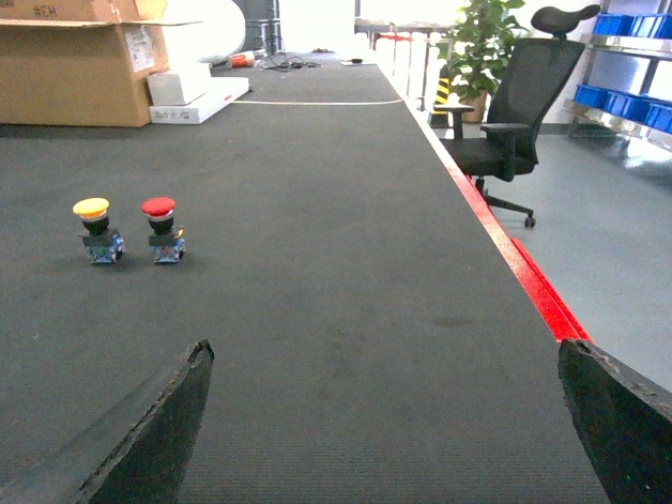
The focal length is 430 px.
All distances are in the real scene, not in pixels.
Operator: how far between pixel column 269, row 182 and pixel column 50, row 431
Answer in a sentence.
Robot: My estimate is 559mm.
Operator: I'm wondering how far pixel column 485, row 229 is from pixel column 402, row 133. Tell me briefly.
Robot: Looks like 545mm.
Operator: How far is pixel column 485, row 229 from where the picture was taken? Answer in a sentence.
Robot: Pixel column 485, row 229 sits about 652mm away.
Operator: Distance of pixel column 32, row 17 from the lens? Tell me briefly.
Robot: Depth: 1054mm.
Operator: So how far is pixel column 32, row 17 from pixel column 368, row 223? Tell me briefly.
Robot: Close to 1007mm.
